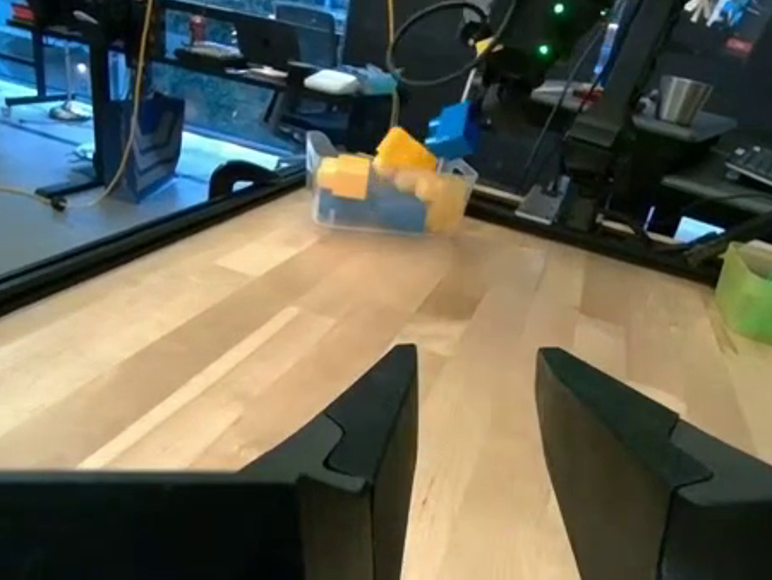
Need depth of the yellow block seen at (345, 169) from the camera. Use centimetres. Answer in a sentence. The distance between the lens and the yellow block seen at (345, 169) is 61.4 centimetres.
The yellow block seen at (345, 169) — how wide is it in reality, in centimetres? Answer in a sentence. To fit around the yellow block seen at (345, 169), the fingers should spread 5.5 centimetres.
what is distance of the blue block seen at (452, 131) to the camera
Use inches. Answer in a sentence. The distance from the camera to the blue block seen at (452, 131) is 24.5 inches.
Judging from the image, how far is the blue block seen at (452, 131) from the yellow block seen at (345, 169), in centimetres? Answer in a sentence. The estimated distance from the yellow block seen at (345, 169) to the blue block seen at (452, 131) is 12.6 centimetres.
